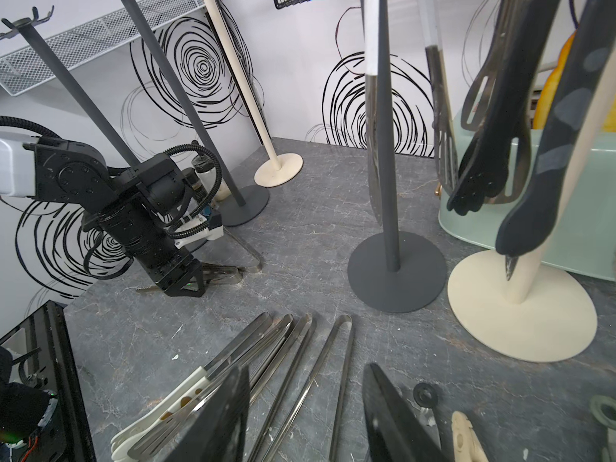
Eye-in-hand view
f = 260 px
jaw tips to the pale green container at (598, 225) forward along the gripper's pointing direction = 169mm
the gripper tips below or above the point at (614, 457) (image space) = above
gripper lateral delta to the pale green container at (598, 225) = right 288mm
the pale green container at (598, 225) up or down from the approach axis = down
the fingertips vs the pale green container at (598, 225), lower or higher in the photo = lower
